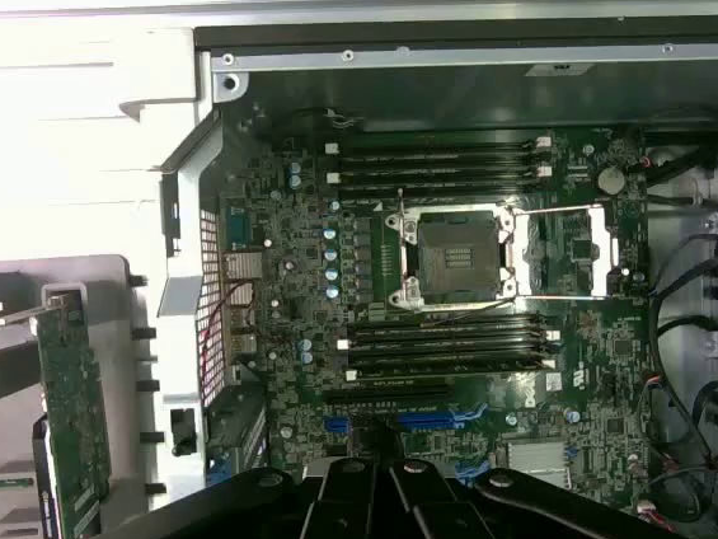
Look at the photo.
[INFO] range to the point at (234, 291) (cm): 32.7
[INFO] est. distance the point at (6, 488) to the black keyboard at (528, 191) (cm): Not in view.
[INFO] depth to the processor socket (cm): 36.0
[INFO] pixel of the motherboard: (304, 322)
